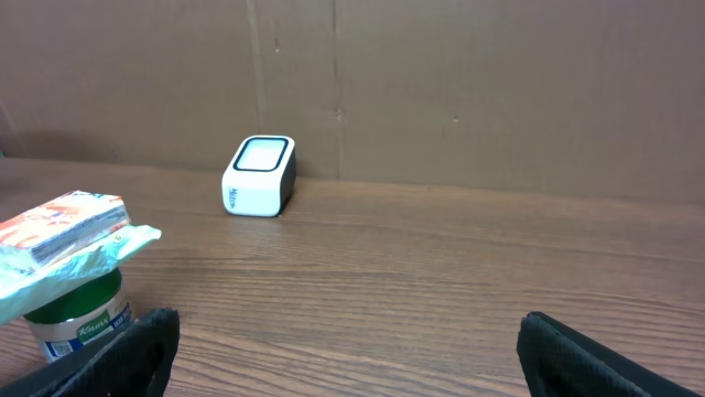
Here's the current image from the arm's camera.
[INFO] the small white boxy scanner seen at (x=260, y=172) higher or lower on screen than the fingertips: higher
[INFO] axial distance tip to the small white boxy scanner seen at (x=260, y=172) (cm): 41.5
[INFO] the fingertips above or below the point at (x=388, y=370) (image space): above
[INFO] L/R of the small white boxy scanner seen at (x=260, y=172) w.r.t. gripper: left
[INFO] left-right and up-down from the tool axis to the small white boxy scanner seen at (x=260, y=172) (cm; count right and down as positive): -13.2, 11.3
